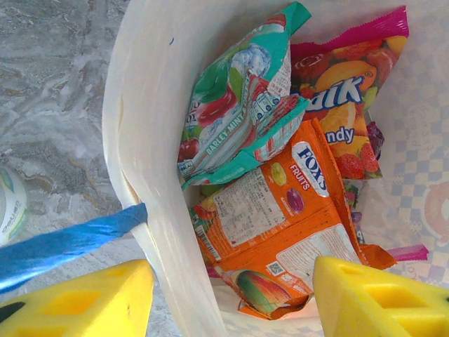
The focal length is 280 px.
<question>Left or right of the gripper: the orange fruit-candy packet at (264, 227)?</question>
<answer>The orange fruit-candy packet at (264, 227)? right.</answer>
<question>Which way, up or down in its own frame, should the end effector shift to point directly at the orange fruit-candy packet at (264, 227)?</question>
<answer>It's down.</answer>
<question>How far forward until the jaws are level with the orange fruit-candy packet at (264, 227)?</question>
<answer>I'd say 10.7 cm.</answer>
